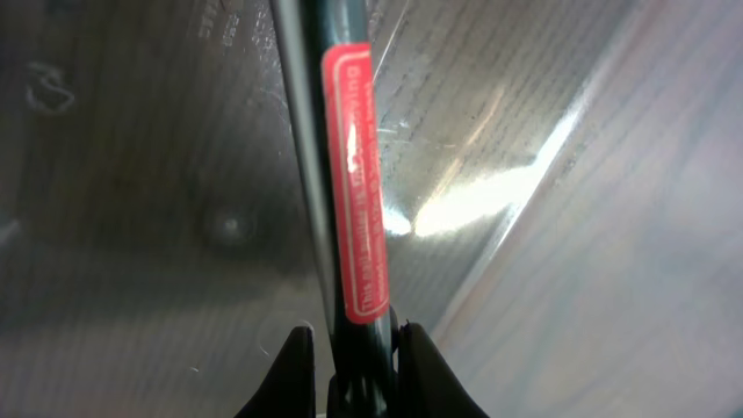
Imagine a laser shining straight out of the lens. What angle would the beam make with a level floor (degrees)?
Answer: 61
